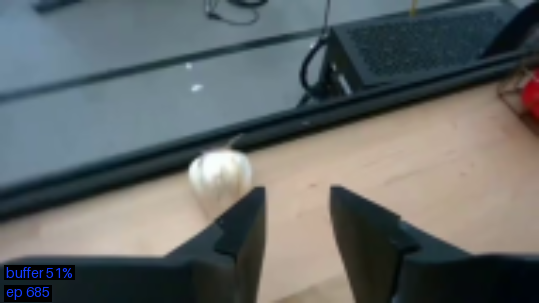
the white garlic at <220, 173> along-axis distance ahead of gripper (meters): 0.06
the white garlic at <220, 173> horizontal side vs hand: left
